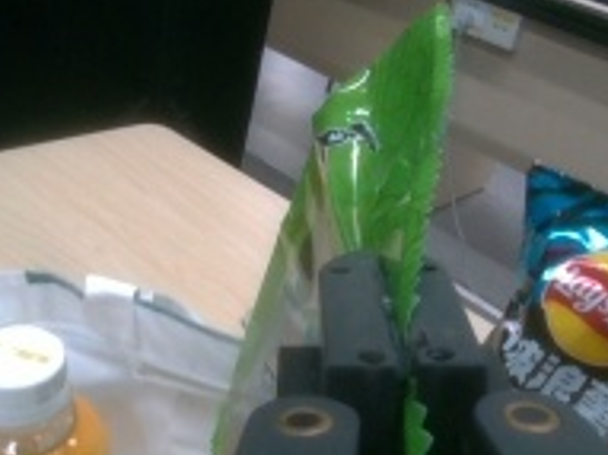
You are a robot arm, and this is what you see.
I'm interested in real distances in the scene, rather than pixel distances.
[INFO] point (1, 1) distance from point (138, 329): 51 in
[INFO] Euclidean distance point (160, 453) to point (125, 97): 57 in
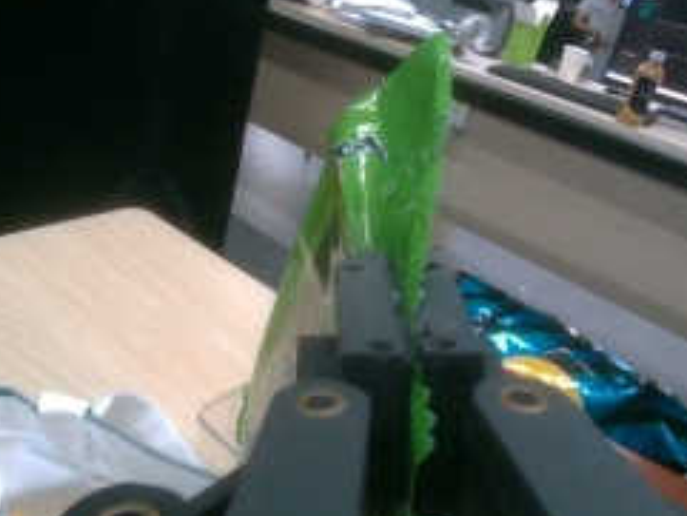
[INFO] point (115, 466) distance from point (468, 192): 60 in
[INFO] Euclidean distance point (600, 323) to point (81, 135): 69 in
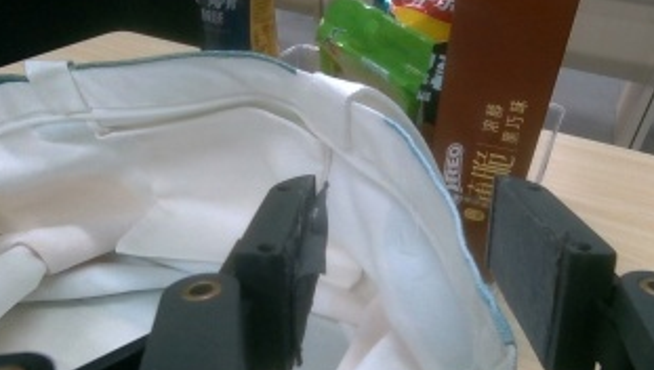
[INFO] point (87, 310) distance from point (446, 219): 10 in
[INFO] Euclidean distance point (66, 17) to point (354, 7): 56 in
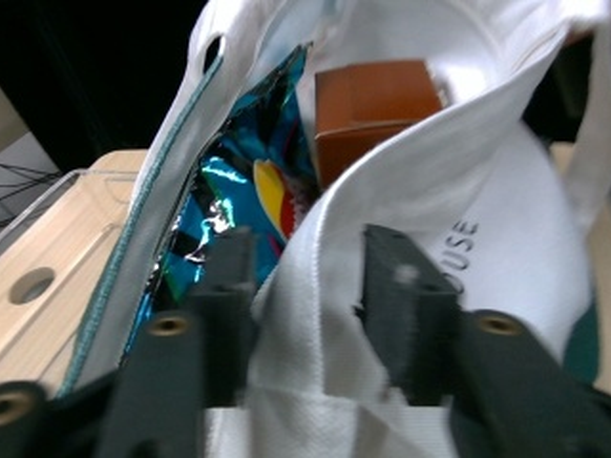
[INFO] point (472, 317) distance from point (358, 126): 4 in
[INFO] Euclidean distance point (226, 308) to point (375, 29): 8 in
